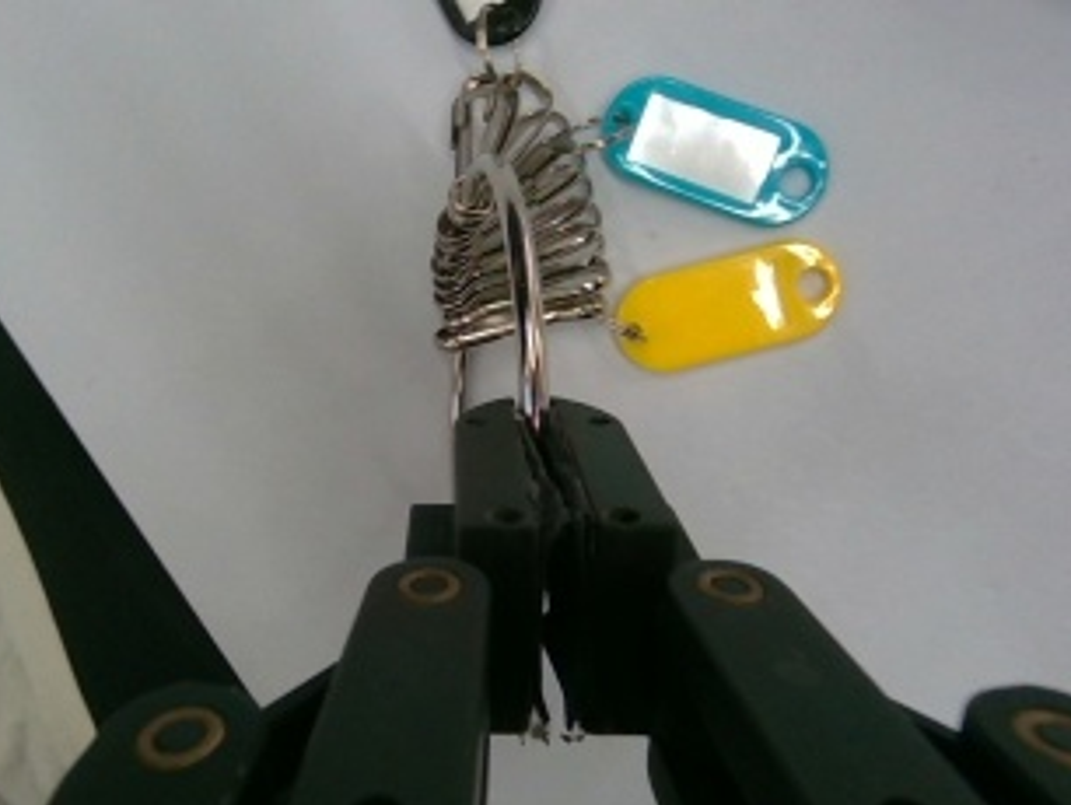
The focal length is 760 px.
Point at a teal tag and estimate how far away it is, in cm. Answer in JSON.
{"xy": [715, 148], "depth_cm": 16.0}
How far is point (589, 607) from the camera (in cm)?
8.2
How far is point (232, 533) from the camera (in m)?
0.205
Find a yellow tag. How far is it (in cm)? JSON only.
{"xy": [726, 306], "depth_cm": 16.5}
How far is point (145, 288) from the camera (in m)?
0.195
